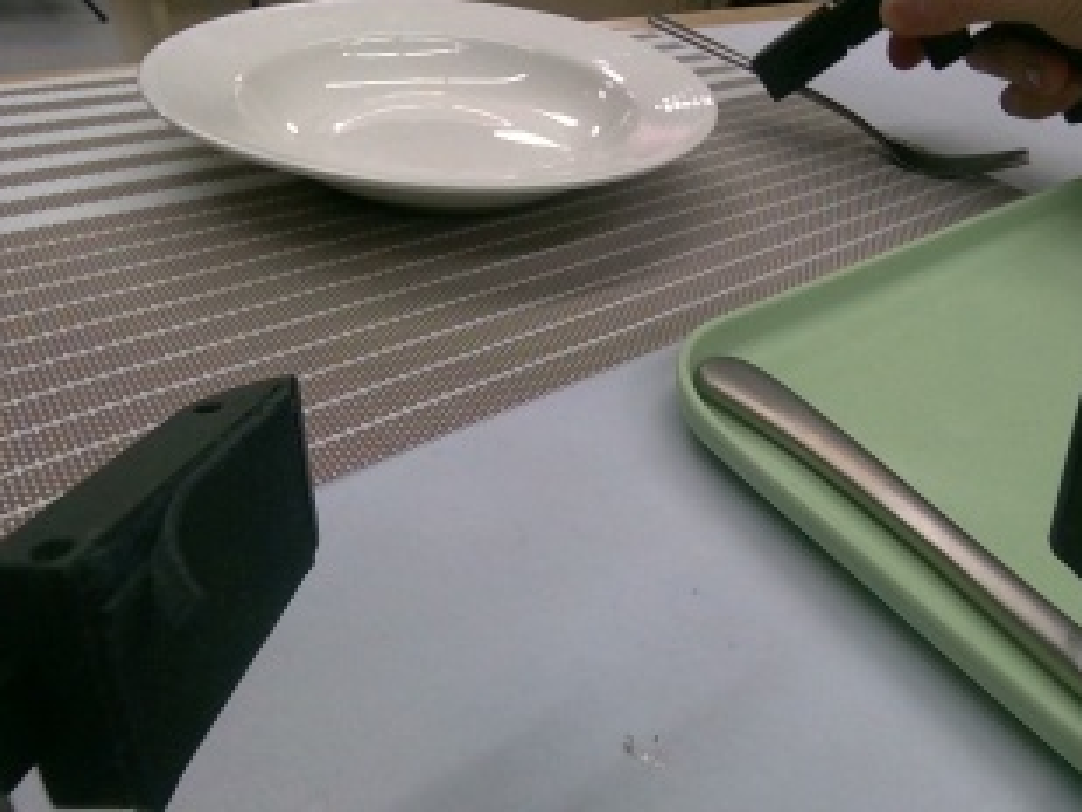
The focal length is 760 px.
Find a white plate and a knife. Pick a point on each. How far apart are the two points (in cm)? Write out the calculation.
White plate: at (446, 103), depth ≈ 34.0 cm
Knife: at (898, 505), depth ≈ 17.4 cm
Difference in the image plane ≈ 20.8 cm
Depth difference = 34.0 − 17.4 = 16.6 cm
Distance = √(difference in the image plane² + depth difference²) = √(20.8² + 16.6²) = 26.6 cm
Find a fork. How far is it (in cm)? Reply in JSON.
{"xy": [950, 166], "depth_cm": 36.7}
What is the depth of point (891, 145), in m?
0.381
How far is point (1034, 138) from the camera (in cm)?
42.4
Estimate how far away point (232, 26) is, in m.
0.314
